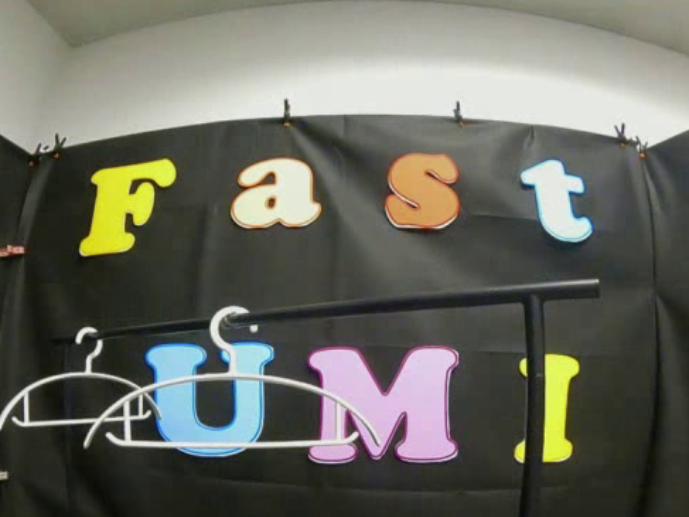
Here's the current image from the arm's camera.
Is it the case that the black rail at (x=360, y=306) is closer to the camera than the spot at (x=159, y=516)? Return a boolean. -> True
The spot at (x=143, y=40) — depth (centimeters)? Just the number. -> 153.9
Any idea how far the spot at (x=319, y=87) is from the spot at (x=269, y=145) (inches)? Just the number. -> 12.9
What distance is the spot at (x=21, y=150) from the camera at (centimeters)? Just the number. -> 119.6
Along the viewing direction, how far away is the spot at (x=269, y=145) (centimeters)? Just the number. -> 130.2
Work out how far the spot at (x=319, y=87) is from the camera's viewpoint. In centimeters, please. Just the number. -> 142.6
